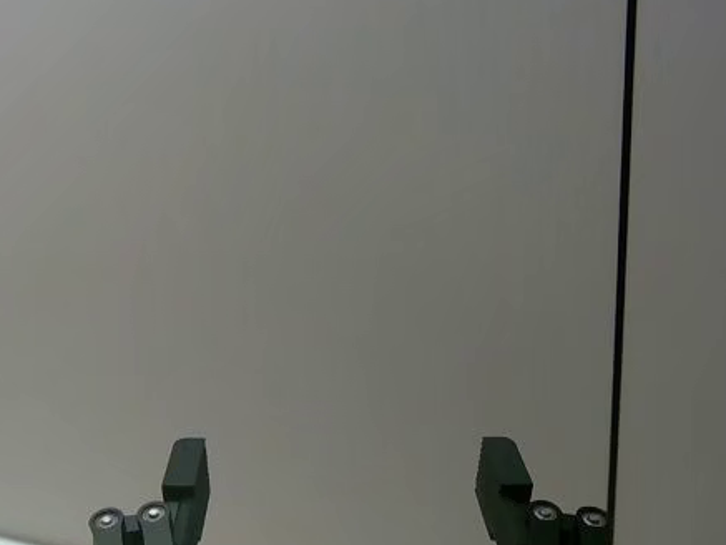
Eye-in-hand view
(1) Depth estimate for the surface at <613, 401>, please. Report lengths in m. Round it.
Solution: 0.36
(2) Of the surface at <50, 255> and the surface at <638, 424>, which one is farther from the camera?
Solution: surface at <50, 255>
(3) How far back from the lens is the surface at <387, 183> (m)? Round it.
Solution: 0.37
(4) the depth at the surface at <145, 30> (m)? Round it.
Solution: 0.40
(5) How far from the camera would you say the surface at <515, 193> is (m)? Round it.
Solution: 0.35
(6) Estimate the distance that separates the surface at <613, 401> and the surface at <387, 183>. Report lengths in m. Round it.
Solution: 0.17
